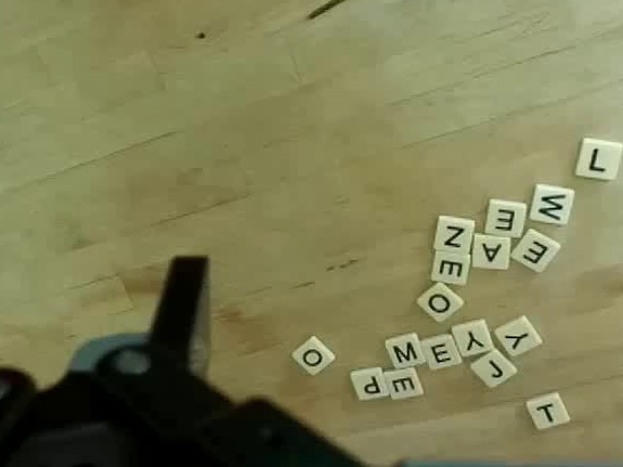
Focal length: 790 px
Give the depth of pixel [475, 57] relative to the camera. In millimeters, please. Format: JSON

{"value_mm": 387}

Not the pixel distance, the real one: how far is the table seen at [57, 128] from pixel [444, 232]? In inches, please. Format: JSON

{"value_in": 8.7}

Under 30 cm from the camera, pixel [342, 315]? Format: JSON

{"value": false}

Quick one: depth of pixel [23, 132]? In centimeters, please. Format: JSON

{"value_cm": 44.7}

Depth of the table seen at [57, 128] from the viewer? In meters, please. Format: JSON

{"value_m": 0.442}

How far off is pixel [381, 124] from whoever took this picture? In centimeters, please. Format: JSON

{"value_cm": 40.7}

